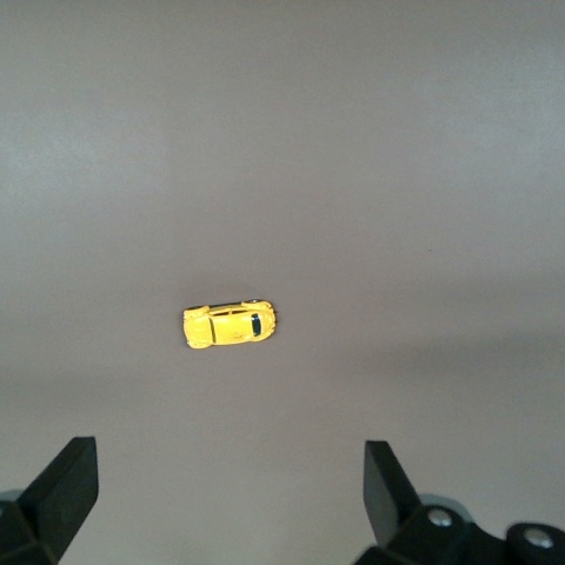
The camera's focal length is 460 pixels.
How far does the hand need to go straight ahead to be even with the car? -> The forward distance from the fingertips along the tool axis to the car is 34.8 centimeters.
Is my end effector aligned on the car inside 2 centimeters? (Y/N) -> N
